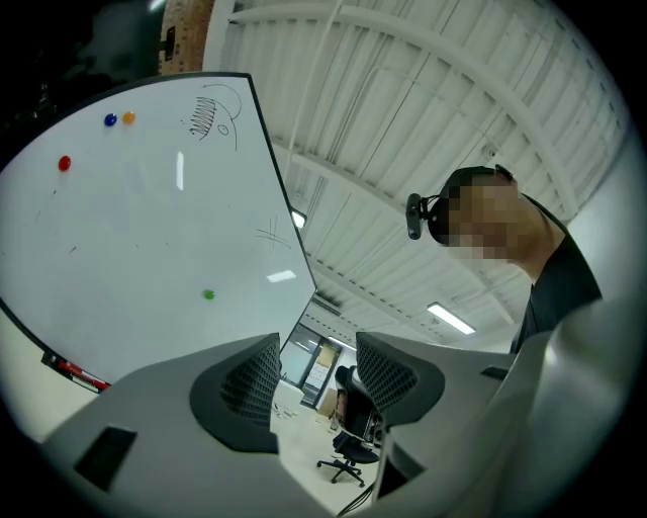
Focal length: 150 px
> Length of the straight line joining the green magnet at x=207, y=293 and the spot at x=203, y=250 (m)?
0.14 metres
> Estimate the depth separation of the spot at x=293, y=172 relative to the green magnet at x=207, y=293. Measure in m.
1.44 metres
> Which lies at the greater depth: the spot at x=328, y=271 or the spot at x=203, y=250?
The spot at x=328, y=271
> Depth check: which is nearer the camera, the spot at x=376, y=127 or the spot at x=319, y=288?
The spot at x=376, y=127
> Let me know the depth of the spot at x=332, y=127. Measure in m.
1.29 metres
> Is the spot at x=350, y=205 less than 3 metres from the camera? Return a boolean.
True
